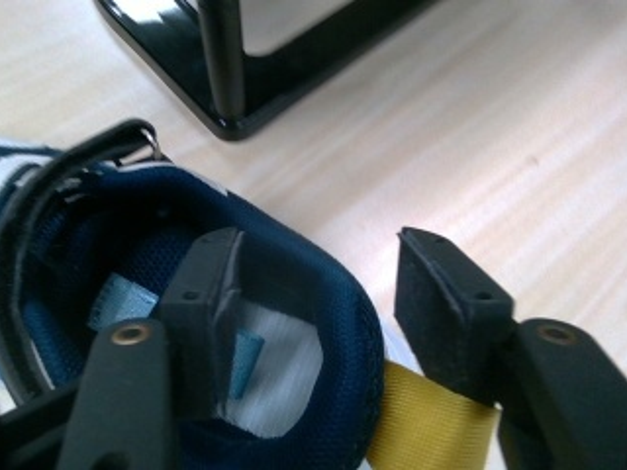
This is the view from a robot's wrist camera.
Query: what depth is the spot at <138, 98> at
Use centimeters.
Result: 21.5 centimeters
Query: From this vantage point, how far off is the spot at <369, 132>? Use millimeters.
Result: 225 millimeters
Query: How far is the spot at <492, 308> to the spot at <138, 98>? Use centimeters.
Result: 20.4 centimeters
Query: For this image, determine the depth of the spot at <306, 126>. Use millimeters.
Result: 222 millimeters
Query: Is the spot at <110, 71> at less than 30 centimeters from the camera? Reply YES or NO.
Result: YES
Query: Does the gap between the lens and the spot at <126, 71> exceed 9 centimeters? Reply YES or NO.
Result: YES
